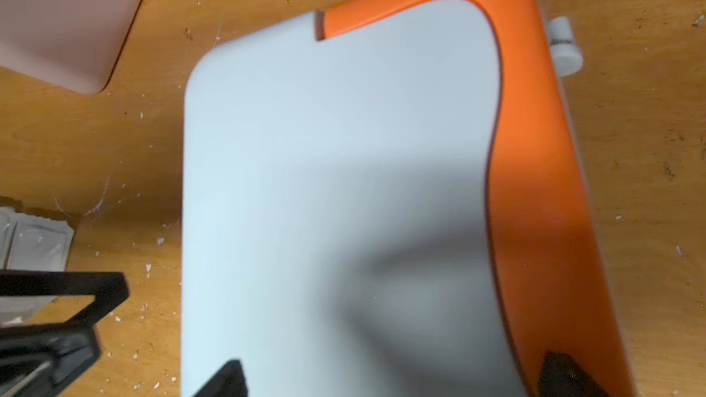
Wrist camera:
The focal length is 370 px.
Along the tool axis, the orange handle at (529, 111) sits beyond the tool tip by 4.3 centimetres.
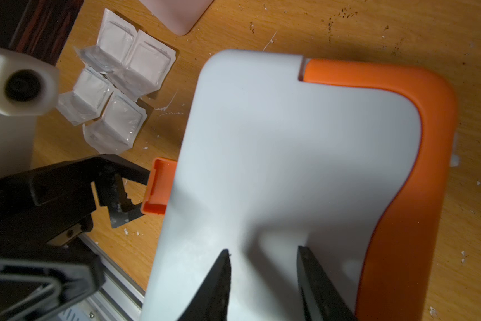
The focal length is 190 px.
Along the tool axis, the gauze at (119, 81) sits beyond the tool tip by 28.5 centimetres.
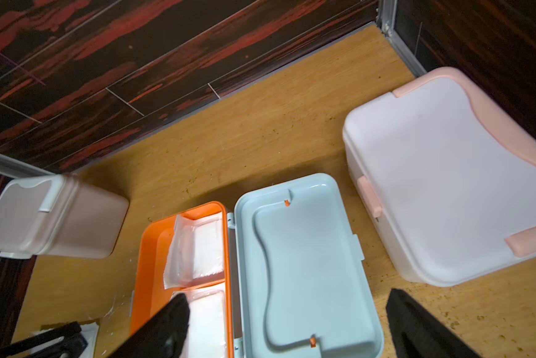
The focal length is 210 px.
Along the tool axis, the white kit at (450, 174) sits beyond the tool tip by 12.8 centimetres.
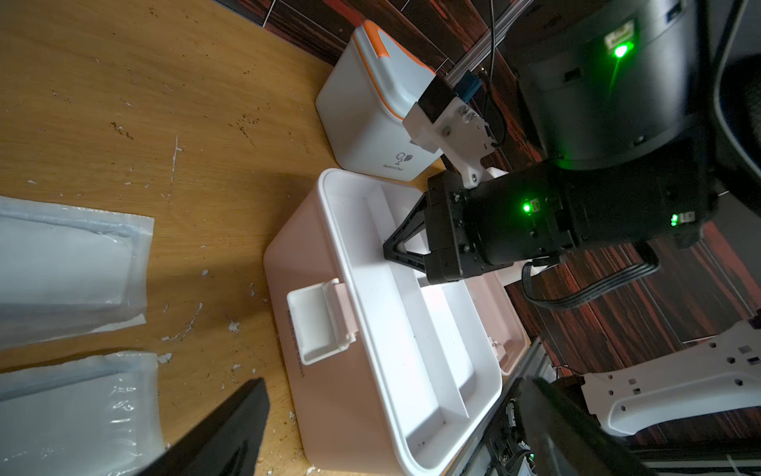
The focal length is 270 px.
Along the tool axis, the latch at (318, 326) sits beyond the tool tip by 6.8 centimetres.
